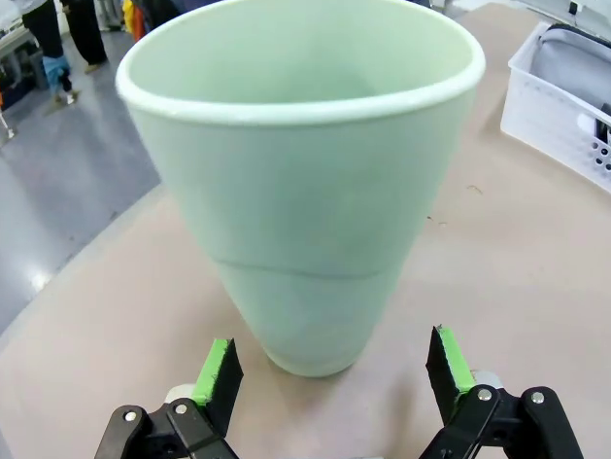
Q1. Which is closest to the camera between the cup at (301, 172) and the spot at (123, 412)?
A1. the cup at (301, 172)

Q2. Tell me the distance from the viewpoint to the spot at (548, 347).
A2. around 0.171 meters

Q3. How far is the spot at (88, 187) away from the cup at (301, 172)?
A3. around 2.222 meters

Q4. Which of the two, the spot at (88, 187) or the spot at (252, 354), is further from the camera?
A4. the spot at (88, 187)

